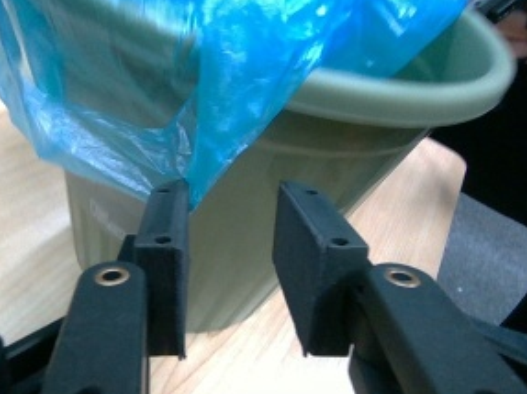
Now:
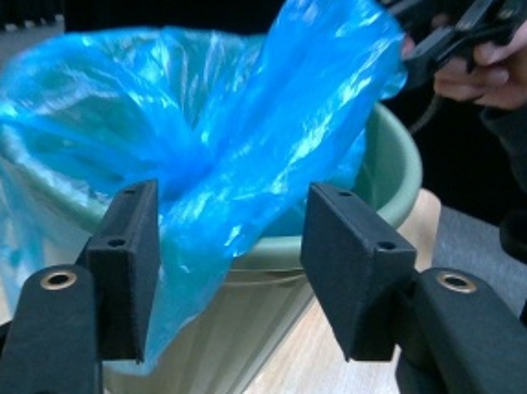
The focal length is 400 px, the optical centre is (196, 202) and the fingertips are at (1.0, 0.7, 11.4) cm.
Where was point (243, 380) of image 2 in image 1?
[248, 305]
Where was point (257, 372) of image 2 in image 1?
[265, 300]
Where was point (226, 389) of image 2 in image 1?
[230, 312]
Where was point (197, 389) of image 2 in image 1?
[199, 308]
